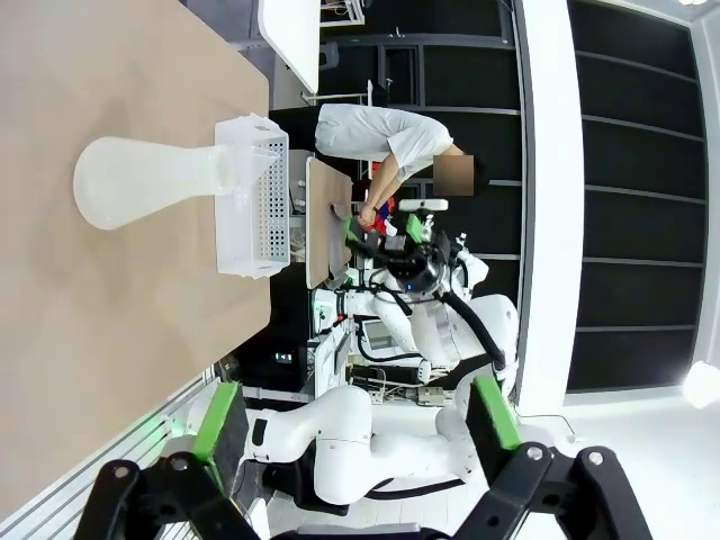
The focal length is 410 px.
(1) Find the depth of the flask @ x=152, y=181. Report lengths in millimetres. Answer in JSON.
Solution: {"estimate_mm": 353}
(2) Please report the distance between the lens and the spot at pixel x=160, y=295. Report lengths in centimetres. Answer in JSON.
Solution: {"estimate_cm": 51.5}
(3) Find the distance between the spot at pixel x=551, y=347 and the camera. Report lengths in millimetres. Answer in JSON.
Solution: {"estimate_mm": 4302}
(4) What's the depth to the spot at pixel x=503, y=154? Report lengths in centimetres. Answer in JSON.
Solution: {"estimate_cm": 444.7}
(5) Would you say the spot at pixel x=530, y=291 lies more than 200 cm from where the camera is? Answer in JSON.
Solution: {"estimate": true}
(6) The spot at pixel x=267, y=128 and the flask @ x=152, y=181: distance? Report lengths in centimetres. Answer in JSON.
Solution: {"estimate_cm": 44.4}
